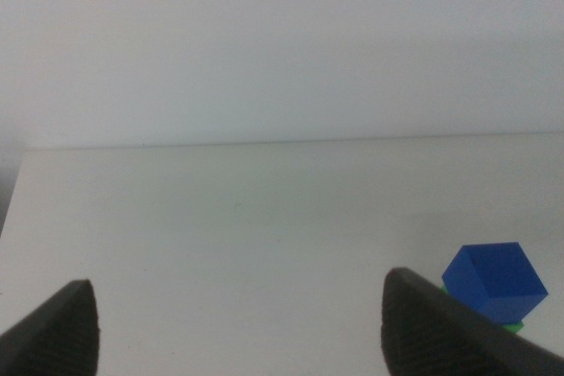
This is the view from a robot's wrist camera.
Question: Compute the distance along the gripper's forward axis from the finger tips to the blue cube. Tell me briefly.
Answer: 22.4 centimetres or so.

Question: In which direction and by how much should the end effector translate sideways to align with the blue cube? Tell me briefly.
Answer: Maybe 20.3 centimetres to the right.

